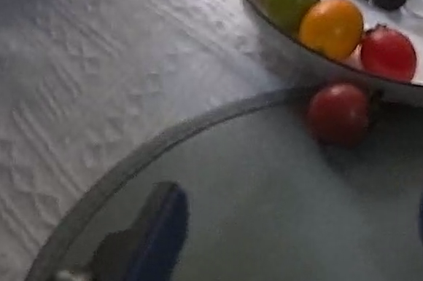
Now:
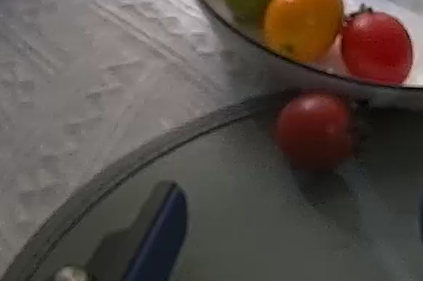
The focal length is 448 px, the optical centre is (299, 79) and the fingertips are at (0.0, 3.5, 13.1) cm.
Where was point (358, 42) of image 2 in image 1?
[374, 50]
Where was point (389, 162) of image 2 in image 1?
[393, 153]
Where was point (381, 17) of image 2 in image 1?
[393, 33]
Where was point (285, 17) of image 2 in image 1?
[318, 25]
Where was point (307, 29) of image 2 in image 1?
[335, 36]
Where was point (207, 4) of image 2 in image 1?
[256, 8]
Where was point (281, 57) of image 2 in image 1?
[317, 53]
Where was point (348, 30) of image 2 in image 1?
[366, 41]
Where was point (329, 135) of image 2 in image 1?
[351, 115]
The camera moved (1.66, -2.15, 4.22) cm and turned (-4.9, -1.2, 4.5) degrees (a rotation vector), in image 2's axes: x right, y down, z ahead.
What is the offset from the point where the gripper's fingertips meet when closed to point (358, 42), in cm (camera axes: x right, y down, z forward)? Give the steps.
Same point in image 1: (374, 50)
Lens distortion: small
Without the rotation = (374, 50) rotated by (4.9, 1.2, -4.5) degrees = (380, 5)
Parallax in y = 5 − 42 = -37 px
Pixels from centre = 5 − 79 = -74 px
Depth = (focal length × move down − pixels from centre × move ahead) ÷ parallax = (448 × (-2.15) − (-74) × 4.22) ÷ (-37) = (-963.2 − (-312.28)) ÷ (-37) = -650.92 ÷ (-37) = 17.6 cm
Right of the camera = (x − centre x) × depth ÷ focal length = (358 − 299) × 17.6 ÷ 448 = 2.3 cm
Down from the camera = (y − centre y) × depth ÷ focal length = (42 − 79) × 17.6 ÷ 448 = -1.5 cm
Offset = (right, down, depth) − fingertips = (2.3, -1.5, 17.6) − (0.0, 3.5, 13.1) = (2.3, -5.0, 4.5) cm
Would closing now pinch that exact spot? no
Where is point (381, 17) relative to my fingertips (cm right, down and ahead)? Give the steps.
Same point in image 1: (393, 33)
Lens distortion: small
Without the rotation = (393, 33) rotated by (4.9, 1.2, -4.5) degrees = (399, -14)
Parallax in y = -14 − 17 = -31 px
Pixels from centre = -14 − 79 = -93 px
Depth = (focal length × move down − pixels from centre × move ahead) ÷ parallax = (448 × (-2.15) − (-93) × 4.22) ÷ (-31) = (-963.2 − (-392.46)) ÷ (-31) = -570.74 ÷ (-31) = 18.4 cm
Right of the camera = (x − centre x) × depth ÷ focal length = (381 − 299) × 18.4 ÷ 448 = 3.4 cm
Down from the camera = (y − centre y) × depth ÷ focal length = (17 − 79) × 18.4 ÷ 448 = -2.5 cm
Offset = (right, down, depth) − fingertips = (3.4, -2.5, 18.4) − (0.0, 3.5, 13.1) = (3.4, -6.0, 5.3) cm
Would closing now pinch that exact spot? no
